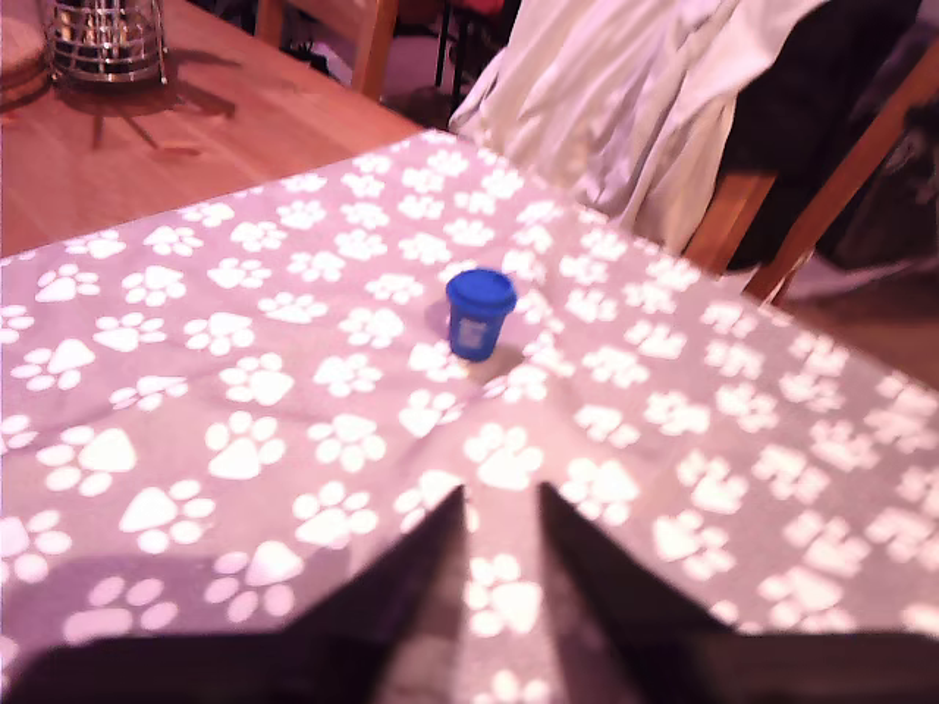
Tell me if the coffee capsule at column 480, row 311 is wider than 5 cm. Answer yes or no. No.
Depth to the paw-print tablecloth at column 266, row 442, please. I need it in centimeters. ~28.1 cm.
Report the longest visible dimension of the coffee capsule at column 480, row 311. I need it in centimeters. ~4.8 cm.
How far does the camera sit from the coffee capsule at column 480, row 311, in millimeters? ~318 mm.
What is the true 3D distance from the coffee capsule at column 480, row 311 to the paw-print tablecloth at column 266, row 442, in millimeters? ~114 mm.
